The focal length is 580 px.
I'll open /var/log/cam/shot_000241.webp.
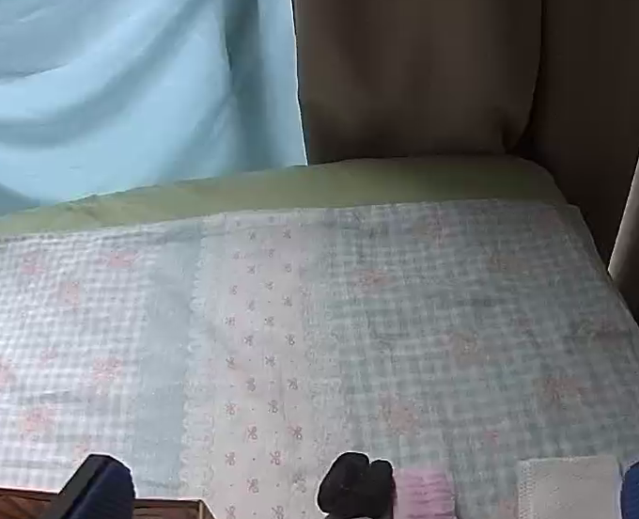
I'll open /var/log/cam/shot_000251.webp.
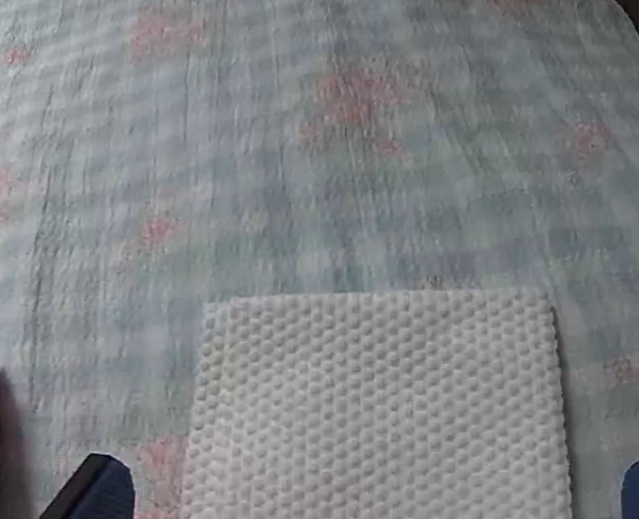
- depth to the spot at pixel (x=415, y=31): 23.5 cm
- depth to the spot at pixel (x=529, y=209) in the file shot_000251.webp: 18.3 cm
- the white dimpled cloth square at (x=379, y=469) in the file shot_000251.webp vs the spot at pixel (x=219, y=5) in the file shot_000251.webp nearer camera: The white dimpled cloth square at (x=379, y=469) in the file shot_000251.webp
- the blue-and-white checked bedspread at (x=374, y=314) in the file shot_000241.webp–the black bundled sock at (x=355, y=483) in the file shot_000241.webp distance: 23.6 cm
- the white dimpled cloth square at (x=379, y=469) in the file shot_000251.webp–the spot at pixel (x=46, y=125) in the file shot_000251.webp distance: 20.8 cm
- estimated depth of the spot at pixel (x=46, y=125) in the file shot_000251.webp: 24.1 cm
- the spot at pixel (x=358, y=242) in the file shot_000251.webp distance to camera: 18.7 cm
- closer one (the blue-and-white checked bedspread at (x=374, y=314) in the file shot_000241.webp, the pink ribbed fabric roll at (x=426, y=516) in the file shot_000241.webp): The pink ribbed fabric roll
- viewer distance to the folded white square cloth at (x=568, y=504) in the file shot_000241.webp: 47.3 cm
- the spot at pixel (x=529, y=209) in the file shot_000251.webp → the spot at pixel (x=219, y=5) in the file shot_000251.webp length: 18.1 cm
